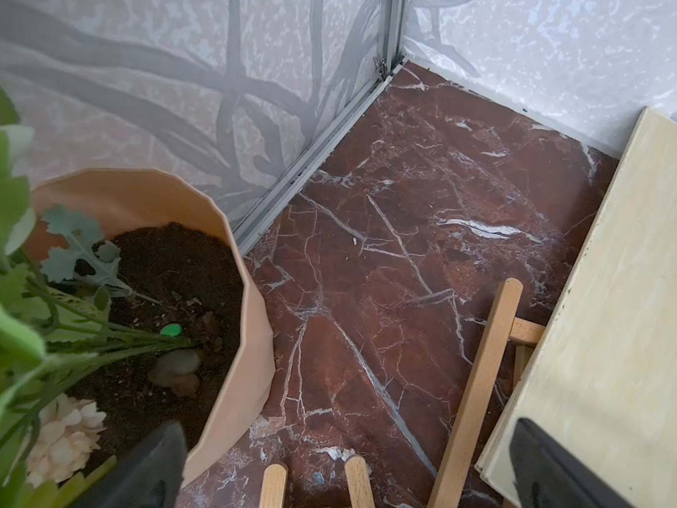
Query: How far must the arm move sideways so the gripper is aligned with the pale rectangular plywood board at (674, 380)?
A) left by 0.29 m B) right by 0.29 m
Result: B) right by 0.29 m
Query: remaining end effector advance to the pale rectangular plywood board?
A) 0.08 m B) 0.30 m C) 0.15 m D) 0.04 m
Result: C) 0.15 m
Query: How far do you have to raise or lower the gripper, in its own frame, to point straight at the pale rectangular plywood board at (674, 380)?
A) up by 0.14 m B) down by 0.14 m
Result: B) down by 0.14 m
